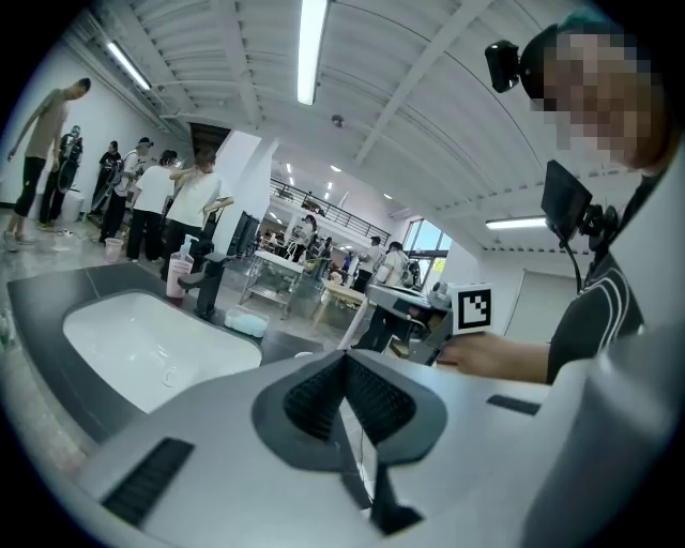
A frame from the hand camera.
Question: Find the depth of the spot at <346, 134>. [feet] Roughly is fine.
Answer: roughly 6 feet

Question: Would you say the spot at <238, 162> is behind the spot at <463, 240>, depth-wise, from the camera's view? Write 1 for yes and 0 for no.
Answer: 0

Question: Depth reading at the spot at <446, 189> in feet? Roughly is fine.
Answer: roughly 7 feet

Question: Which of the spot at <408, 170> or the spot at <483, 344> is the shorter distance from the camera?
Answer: the spot at <483, 344>

